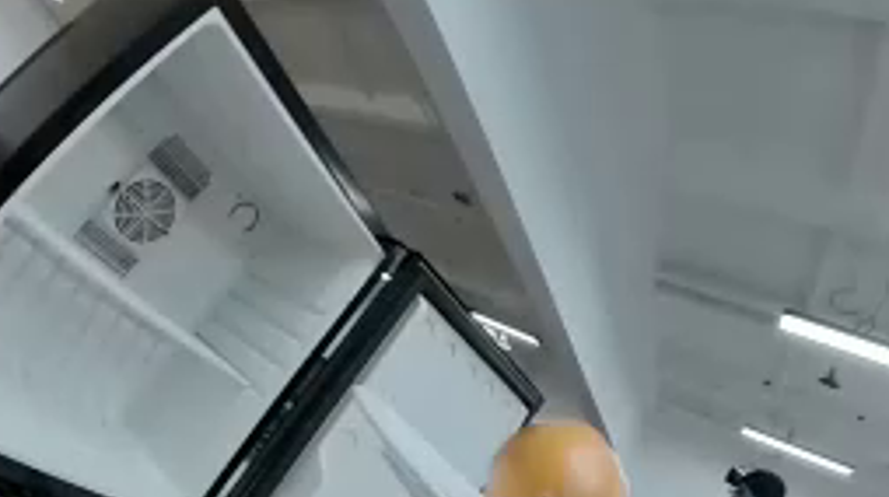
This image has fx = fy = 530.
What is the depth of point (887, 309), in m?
3.628
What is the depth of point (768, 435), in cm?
588.2
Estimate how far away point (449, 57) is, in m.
1.841
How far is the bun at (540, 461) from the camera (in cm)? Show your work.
Physical span ≈ 5.8 cm
Edge pixels: (493, 455), (622, 473)
Span in pixels = √((622 - 493)² + (473 - 455)²) = 130 px
Distance = focal length · physical span / span in pixels = 530 · 5.8 / 130 = 23.6 cm
